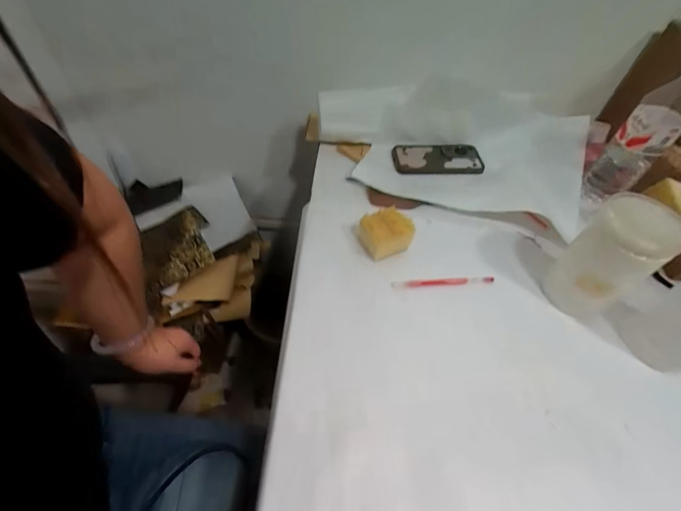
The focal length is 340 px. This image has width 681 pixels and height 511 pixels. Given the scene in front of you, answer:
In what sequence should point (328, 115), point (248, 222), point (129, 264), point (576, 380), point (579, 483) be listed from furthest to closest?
point (248, 222) → point (328, 115) → point (129, 264) → point (576, 380) → point (579, 483)

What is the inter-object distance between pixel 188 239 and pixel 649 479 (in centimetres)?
84.8

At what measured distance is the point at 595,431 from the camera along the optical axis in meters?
0.369

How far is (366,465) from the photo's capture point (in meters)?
0.344

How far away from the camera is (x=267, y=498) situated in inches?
12.59

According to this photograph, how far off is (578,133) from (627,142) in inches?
5.12

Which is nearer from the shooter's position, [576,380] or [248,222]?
[576,380]

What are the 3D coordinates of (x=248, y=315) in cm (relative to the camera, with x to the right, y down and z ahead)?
(-23.0, 15.0, 86.5)

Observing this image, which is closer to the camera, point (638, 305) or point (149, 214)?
point (638, 305)

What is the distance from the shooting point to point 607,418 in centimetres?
37.4

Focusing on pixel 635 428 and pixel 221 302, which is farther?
pixel 221 302

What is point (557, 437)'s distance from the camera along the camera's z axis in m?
0.368

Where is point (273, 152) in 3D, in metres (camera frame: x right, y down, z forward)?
(-0.162, -0.251, 0.841)

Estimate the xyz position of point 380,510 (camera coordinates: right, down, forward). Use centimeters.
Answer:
(3.7, 23.8, 32.2)

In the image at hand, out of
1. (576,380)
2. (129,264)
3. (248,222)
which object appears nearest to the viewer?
(576,380)

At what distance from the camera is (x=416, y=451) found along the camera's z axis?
35.4 cm

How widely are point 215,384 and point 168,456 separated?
65.4 cm

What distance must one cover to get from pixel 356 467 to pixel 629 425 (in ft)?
0.973

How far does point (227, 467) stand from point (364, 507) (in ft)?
0.703

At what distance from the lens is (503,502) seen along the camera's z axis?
13.05 inches

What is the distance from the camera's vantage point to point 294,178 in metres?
0.897

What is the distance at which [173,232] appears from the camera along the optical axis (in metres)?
0.802

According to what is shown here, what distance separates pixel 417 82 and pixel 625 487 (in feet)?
1.882
